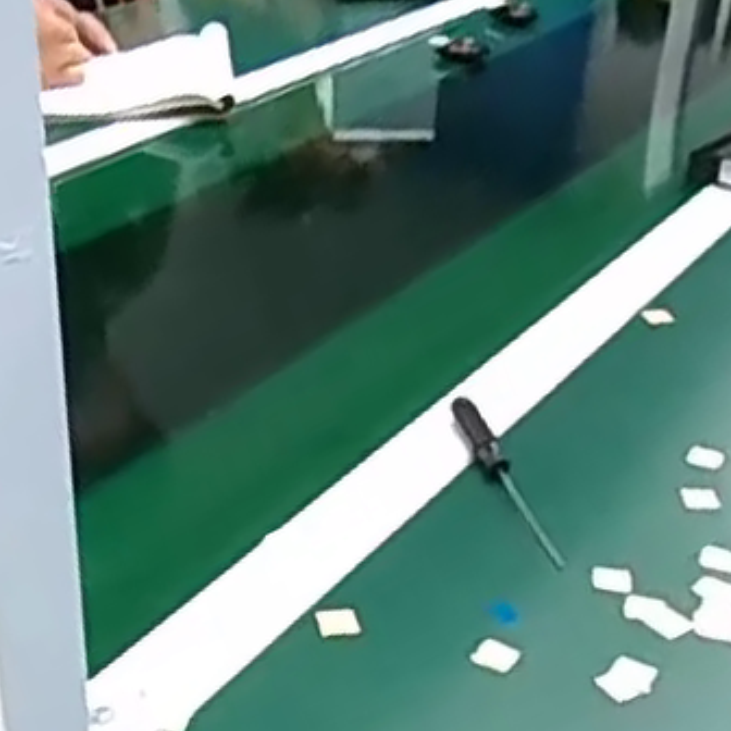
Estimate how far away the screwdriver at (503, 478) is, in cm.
64.2
